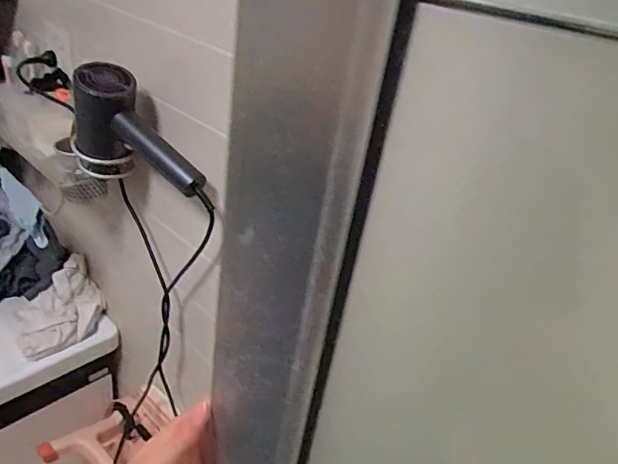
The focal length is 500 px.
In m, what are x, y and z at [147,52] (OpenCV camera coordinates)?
(-0.271, -0.299, 0.831)

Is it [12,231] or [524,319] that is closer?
[524,319]

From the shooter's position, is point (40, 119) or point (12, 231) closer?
point (40, 119)

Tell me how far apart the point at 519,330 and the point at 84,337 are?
842 millimetres

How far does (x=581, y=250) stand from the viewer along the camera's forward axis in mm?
486

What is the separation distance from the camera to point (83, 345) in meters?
1.00

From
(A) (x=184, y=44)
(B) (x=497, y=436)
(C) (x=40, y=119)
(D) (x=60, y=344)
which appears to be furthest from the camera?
(D) (x=60, y=344)

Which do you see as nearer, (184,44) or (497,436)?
(497,436)

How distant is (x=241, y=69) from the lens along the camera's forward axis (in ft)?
0.76

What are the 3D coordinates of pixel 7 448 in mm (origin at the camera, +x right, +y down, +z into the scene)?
(-645, 463, 1063)

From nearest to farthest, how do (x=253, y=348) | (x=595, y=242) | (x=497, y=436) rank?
(x=253, y=348), (x=595, y=242), (x=497, y=436)

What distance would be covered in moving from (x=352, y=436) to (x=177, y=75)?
2.129 feet

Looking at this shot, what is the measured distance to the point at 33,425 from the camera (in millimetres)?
1077

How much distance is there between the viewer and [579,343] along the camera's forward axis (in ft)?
1.69

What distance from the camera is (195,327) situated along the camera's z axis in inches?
34.71

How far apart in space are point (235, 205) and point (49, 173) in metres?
0.67

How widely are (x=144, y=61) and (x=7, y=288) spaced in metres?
0.63

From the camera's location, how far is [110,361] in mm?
1086

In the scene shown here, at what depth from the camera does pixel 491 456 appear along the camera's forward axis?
21.13 inches

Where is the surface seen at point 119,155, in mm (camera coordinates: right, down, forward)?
(-276, -112, 725)

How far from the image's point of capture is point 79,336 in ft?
3.31

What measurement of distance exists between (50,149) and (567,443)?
841mm

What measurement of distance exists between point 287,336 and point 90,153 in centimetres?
55.2
